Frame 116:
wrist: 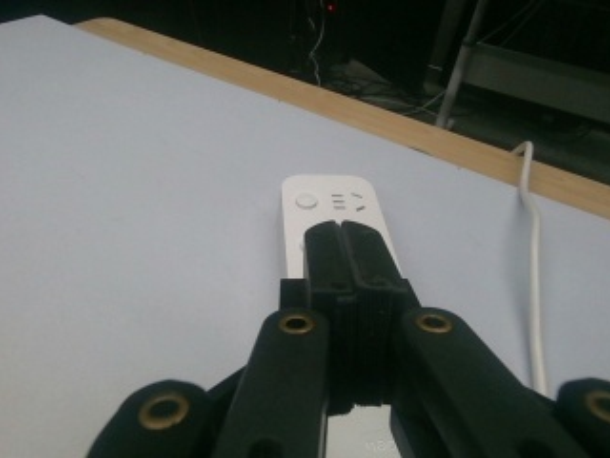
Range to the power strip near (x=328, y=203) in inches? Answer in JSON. {"answer_in": 11.2}
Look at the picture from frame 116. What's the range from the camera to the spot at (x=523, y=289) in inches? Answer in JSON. {"answer_in": 11.3}
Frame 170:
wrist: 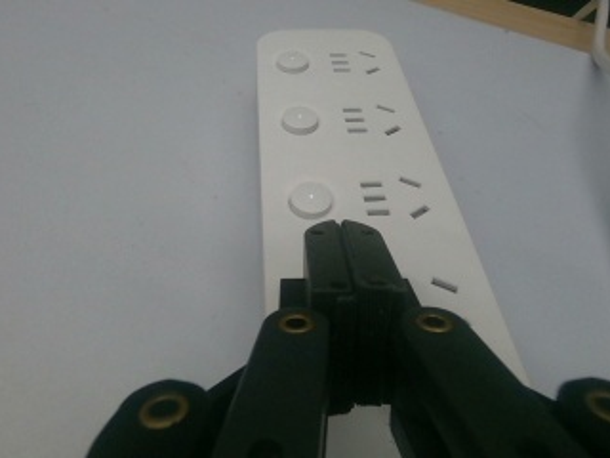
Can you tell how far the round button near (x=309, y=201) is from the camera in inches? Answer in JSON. {"answer_in": 5.5}
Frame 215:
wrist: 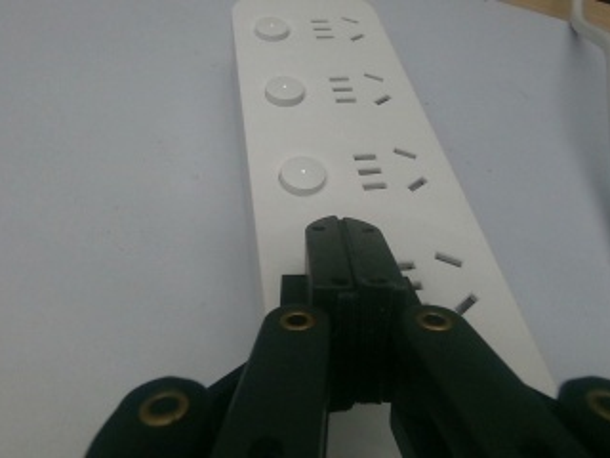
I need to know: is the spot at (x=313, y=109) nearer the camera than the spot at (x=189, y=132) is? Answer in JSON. {"answer": true}
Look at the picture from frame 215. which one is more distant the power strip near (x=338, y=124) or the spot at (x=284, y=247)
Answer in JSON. {"answer": "power strip near (x=338, y=124)"}
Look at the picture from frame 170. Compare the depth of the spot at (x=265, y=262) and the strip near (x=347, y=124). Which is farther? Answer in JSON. {"answer": "strip near (x=347, y=124)"}
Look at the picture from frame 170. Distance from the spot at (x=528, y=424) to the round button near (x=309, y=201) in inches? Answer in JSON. {"answer_in": 3.9}
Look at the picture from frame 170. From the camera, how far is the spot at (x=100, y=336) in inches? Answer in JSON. {"answer_in": 5.5}
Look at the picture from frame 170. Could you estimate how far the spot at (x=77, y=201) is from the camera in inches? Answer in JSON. {"answer_in": 6.9}
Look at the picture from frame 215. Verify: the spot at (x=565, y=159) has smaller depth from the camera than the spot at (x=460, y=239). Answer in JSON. {"answer": false}
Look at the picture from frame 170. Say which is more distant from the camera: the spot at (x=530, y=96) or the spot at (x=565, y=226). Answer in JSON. {"answer": "spot at (x=530, y=96)"}
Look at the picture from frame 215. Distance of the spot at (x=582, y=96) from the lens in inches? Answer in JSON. {"answer_in": 9.0}
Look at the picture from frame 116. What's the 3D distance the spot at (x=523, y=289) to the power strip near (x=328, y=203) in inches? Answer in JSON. {"answer_in": 5.8}
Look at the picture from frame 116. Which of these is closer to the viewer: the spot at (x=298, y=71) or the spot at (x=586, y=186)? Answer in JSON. {"answer": "spot at (x=586, y=186)"}
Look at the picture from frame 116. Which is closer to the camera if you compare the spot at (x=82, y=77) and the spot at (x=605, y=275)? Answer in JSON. {"answer": "spot at (x=605, y=275)"}
